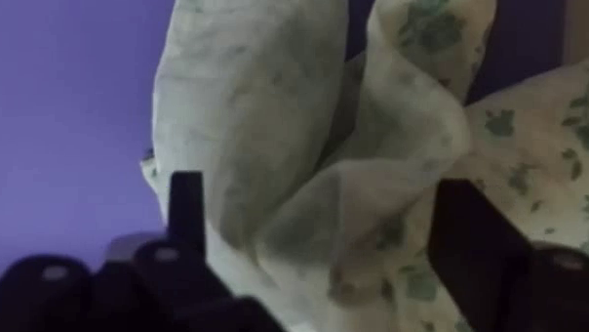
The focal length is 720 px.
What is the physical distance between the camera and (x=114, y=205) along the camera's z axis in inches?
9.92

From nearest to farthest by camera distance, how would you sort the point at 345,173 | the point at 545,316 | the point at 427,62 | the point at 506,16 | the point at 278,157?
1. the point at 545,316
2. the point at 345,173
3. the point at 278,157
4. the point at 427,62
5. the point at 506,16

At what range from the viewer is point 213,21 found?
0.224 meters

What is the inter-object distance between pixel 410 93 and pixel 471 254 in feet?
0.161

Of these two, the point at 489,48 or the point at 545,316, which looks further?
the point at 489,48

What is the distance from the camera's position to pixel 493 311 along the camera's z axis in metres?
0.143

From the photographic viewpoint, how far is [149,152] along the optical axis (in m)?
0.247

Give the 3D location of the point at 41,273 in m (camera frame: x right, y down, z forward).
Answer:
(-0.040, 0.017, 0.111)

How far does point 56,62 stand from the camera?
0.779ft

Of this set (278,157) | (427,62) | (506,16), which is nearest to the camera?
(278,157)

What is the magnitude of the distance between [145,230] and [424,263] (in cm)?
11.0

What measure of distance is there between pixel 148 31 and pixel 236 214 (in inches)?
3.50

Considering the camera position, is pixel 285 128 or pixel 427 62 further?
pixel 427 62

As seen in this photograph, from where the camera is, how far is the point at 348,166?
16.5 cm

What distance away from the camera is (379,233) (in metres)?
0.174

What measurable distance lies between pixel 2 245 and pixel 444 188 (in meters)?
0.167

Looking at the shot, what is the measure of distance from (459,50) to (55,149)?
0.139 meters

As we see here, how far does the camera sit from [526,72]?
9.72 inches

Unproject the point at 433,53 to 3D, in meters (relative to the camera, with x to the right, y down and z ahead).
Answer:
(0.040, -0.033, 0.217)

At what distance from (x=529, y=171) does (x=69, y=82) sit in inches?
5.81

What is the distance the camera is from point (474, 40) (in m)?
0.218

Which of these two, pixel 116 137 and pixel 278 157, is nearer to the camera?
pixel 278 157

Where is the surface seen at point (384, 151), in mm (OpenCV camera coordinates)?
(23, -4, 193)
